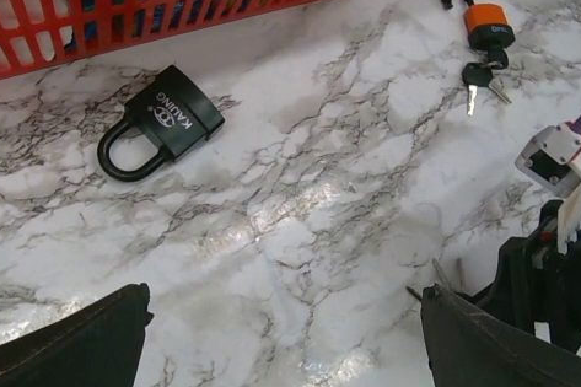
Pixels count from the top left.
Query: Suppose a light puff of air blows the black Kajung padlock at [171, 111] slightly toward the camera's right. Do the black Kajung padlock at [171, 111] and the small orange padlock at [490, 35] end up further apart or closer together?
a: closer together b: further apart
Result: a
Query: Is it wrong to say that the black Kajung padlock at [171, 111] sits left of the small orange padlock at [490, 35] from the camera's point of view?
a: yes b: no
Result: b
